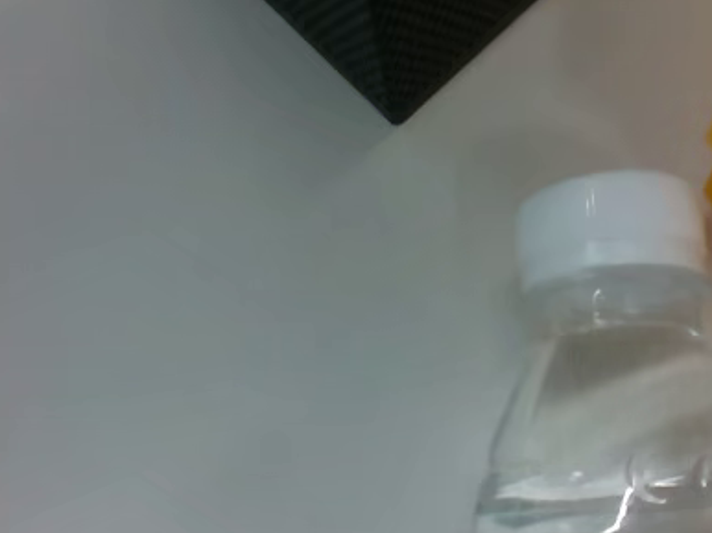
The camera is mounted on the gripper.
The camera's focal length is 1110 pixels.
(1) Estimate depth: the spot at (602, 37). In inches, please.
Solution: 9.4 inches
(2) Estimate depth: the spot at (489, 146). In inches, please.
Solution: 9.2 inches
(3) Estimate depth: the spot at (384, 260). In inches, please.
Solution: 9.0 inches
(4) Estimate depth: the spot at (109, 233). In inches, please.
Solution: 9.3 inches
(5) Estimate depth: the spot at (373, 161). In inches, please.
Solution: 9.3 inches
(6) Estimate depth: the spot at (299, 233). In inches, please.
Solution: 9.1 inches
